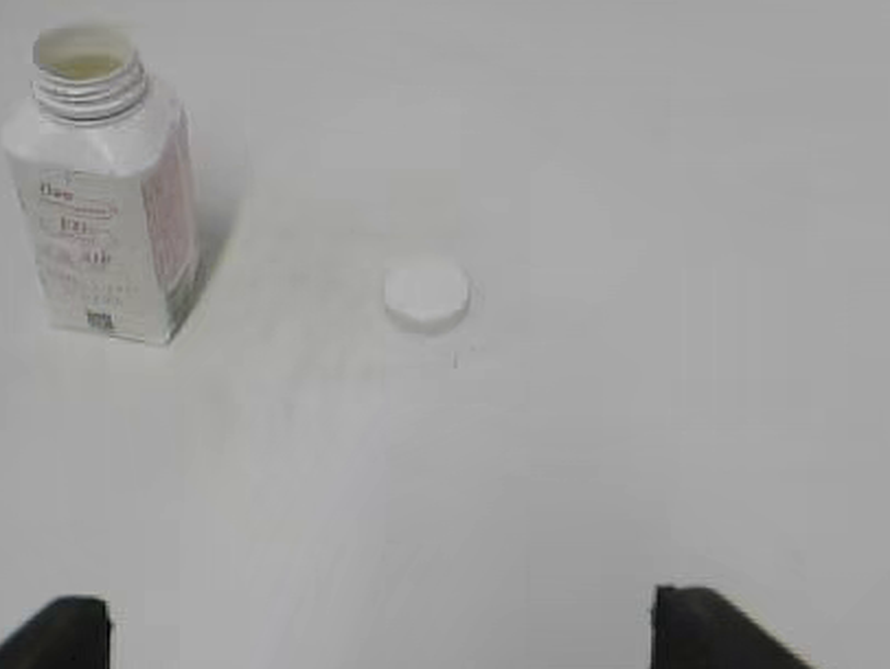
How wide is the bottle at pixel (x=99, y=143) from the gripper's point of view? 2.5 inches
How far does the bottle at pixel (x=99, y=143) extend at its longest? 4.8 inches
Depth estimate for the bottle at pixel (x=99, y=143), please. 14.5 inches
